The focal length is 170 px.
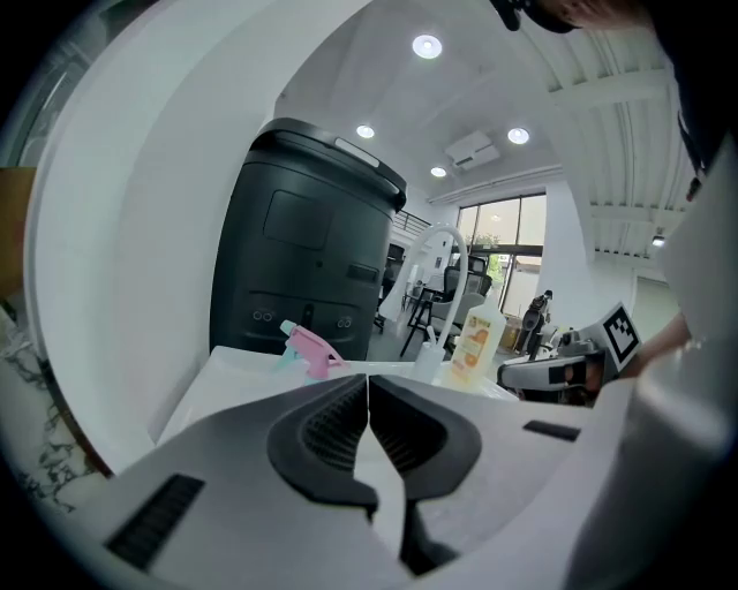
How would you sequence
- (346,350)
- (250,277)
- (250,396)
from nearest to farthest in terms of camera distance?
(250,396) < (250,277) < (346,350)

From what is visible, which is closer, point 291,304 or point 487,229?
point 291,304

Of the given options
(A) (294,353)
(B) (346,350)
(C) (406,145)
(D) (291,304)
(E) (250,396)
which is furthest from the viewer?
(C) (406,145)

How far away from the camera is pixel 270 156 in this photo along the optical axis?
0.327 metres

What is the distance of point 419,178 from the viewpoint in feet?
18.066

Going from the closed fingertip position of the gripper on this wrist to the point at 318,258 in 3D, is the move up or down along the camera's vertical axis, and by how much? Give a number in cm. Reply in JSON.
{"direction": "up", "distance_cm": 14.6}

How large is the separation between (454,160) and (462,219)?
2351 millimetres

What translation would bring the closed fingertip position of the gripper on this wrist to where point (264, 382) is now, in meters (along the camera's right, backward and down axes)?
(-0.191, -0.148, 0.100)

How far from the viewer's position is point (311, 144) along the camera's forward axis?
325mm

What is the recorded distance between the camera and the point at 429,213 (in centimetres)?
621.5

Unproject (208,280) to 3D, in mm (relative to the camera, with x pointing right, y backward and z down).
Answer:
(-306, -259, -25)

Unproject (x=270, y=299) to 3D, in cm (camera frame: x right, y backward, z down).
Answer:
(-24.6, -39.7, 1.2)

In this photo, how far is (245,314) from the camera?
373 mm

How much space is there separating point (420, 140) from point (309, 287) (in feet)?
20.050

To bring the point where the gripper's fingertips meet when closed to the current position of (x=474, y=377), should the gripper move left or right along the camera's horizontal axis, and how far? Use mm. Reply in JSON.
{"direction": "right", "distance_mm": 275}

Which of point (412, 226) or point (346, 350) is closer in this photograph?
point (346, 350)

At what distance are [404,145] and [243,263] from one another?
626.7cm

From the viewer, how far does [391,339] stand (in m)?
2.307

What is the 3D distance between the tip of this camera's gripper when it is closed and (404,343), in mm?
2262

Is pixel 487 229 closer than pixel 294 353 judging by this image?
No

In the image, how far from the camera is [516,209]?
4341 millimetres

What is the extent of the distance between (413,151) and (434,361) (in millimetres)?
6456

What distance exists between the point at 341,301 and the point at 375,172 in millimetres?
376

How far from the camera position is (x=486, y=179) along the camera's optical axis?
4.286 m

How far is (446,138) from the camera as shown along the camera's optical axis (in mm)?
3791

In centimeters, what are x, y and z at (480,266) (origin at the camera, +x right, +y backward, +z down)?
(118.0, -167.0, -29.2)

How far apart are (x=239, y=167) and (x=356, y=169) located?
28.6 cm
